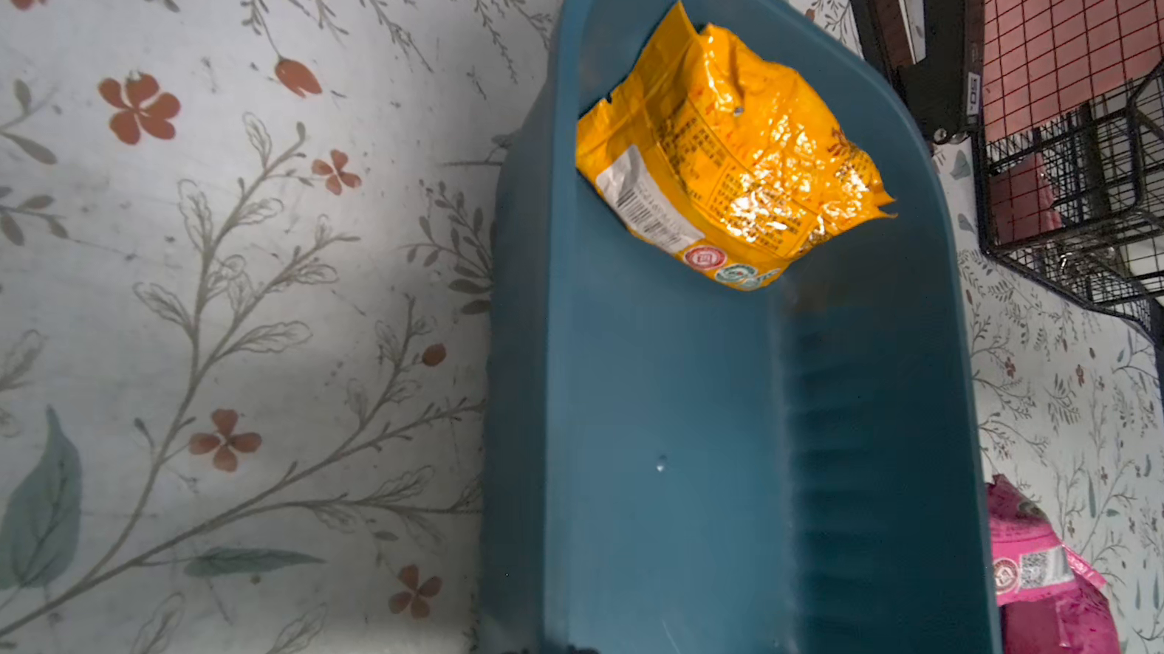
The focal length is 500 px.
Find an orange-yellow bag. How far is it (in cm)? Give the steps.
Location: (716, 153)
Opposite edges: (625, 80), (822, 241)
Apparent span = √((822 - 625)² + (241 - 80)²) = 254 px
Physical span ≈ 8.5 cm
Depth = focal length × physical span / apparent span = 500 × 8.5 / 254 = 16.7 cm
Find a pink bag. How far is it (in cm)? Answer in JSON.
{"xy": [1056, 618], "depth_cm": 26.1}
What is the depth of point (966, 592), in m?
0.15
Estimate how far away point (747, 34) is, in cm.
15.2
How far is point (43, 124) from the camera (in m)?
0.11
